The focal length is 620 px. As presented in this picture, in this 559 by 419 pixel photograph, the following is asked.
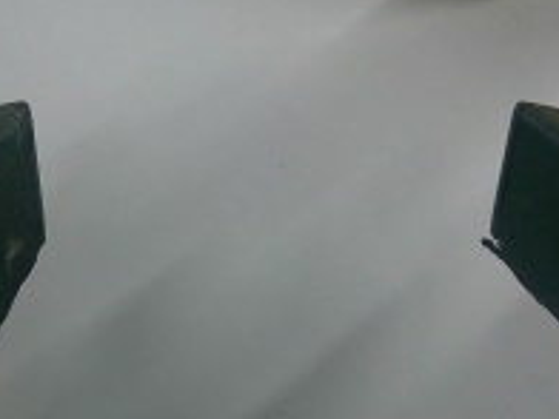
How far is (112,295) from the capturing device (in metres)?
0.13

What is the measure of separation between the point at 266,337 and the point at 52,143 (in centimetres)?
6.8

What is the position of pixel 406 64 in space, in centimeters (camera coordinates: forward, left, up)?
(17.1, -3.4, 4.0)

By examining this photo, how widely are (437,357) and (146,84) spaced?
0.09 metres

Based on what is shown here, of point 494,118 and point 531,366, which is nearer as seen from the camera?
point 531,366

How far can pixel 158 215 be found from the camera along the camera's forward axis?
139 mm

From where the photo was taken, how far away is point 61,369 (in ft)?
0.40

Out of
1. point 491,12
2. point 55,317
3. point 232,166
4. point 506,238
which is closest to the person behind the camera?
point 506,238

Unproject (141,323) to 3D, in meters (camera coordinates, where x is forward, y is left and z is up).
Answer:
(0.128, 0.029, -0.023)

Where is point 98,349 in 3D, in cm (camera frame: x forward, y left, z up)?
(12.4, 3.7, -2.8)

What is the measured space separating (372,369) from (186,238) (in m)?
0.05

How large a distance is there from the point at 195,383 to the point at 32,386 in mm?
31

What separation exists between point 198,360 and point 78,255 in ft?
0.11

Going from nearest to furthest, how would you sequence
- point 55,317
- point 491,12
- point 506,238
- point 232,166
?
point 506,238, point 55,317, point 232,166, point 491,12

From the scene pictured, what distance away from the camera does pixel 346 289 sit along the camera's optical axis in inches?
5.43

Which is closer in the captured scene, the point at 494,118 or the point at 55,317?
the point at 55,317

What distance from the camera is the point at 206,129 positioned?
0.497 ft

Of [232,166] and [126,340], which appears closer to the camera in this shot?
[126,340]

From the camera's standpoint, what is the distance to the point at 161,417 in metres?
0.12

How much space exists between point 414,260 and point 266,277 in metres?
0.03

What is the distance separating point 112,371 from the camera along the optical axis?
12.2 cm

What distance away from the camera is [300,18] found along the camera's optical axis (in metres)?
0.17

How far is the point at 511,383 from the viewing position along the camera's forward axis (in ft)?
0.44
